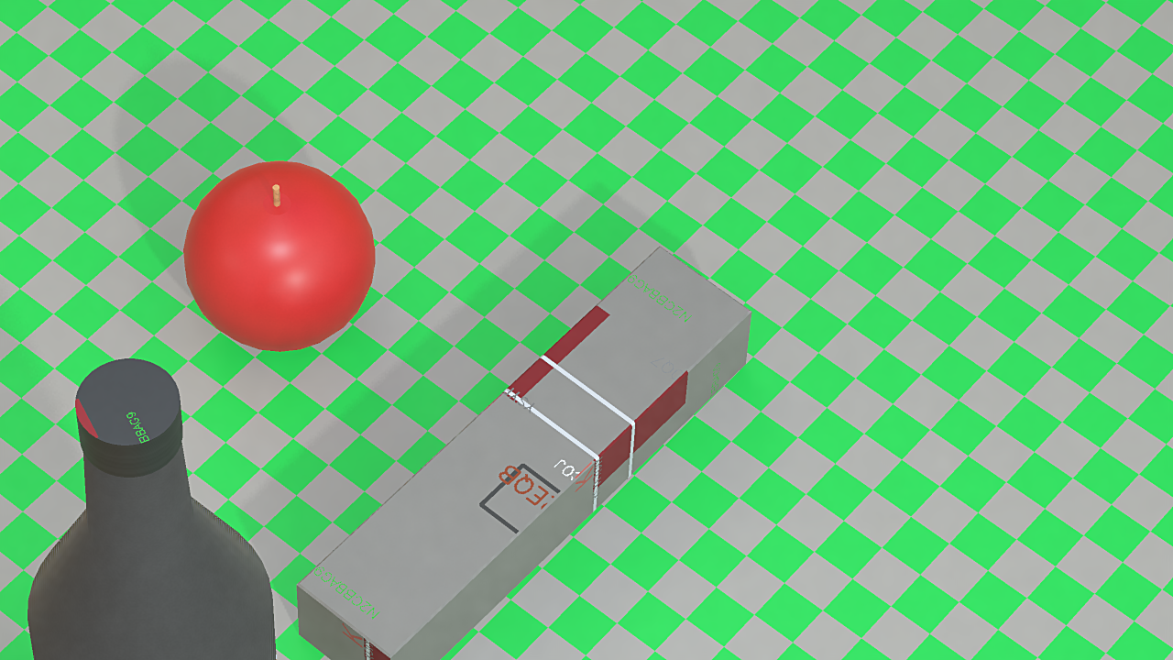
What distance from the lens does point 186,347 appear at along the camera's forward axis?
1.52 meters

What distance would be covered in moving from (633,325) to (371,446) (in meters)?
0.11

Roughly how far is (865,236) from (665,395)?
13.3 cm

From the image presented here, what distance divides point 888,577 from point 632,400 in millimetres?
115

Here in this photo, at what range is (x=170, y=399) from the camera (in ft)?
3.76

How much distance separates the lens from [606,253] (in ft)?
5.09

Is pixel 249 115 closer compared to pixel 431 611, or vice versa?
pixel 431 611

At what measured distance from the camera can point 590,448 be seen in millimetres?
1457

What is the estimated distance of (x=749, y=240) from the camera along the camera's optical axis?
5.113 feet

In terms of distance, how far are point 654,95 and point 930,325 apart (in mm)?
152

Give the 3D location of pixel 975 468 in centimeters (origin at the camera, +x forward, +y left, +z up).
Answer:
(150.1, -14.6, -5.2)

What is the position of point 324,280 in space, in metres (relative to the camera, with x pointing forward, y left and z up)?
(1.477, 0.097, 0.018)

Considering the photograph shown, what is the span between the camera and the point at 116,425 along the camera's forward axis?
1.14 meters

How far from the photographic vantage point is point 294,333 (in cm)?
148.6

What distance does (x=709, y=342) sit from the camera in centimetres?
148.6

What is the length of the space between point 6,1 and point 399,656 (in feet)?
1.19

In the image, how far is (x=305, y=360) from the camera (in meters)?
1.52

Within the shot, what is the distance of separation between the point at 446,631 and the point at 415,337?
14.1 centimetres

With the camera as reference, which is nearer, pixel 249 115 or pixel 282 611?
pixel 282 611

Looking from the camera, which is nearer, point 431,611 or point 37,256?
point 431,611

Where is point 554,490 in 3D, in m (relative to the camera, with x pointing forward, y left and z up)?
(1.446, 0.011, -0.058)
